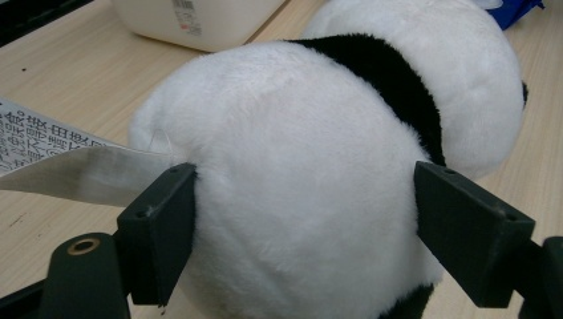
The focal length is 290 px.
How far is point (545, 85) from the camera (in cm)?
26.2
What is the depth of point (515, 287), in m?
0.062
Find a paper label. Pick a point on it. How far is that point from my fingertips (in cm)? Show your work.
Where the fingertips would meet: at (306, 178), depth ≈ 11.4 cm
Paper label: at (72, 160), depth ≈ 8.7 cm
Ahead = object depth - fingertip depth = 8.7 - 11.4 = -2.7 cm
Right of the fingertips ≈ -7.3 cm
Down from the fingertips ≈ -0.7 cm
Distance = sqrt(ahead^2 + right^2 + down^2) = sqrt((-2.7)^2 + (-7.3)^2 + (-0.7)^2) = 7.8 cm
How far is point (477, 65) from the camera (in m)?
0.118
